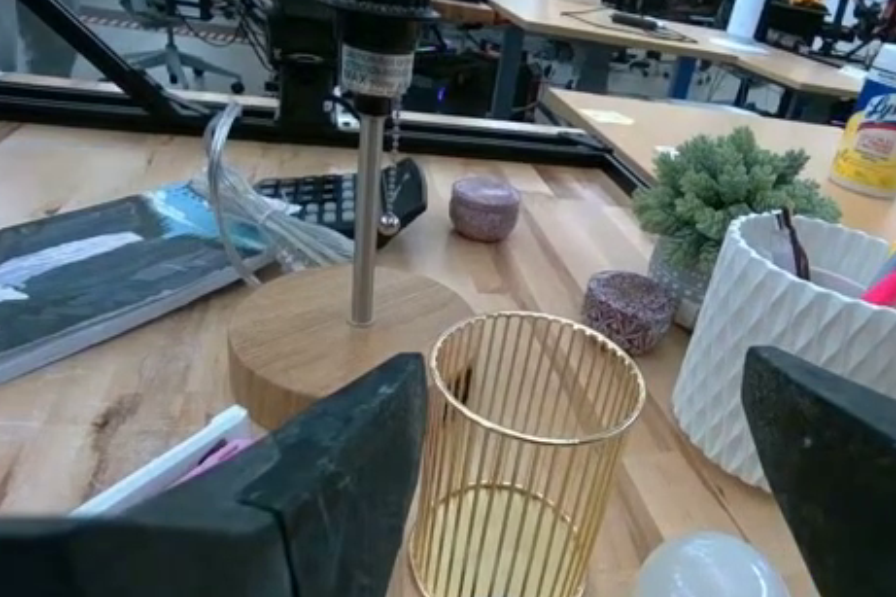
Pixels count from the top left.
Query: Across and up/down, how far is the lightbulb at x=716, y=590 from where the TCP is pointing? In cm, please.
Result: Relative to where the gripper currently aims, the lightbulb at x=716, y=590 lies 5.5 centimeters to the right and 12.4 centimeters down.
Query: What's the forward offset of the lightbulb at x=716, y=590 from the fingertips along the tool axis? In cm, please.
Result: Counting only the direction the gripper points, the lightbulb at x=716, y=590 is ahead of the jaw tips by 7.4 centimeters.
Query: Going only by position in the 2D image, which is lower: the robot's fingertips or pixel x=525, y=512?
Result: Pixel x=525, y=512 is lower in the 2D image.
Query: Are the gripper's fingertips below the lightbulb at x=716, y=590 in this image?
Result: No.
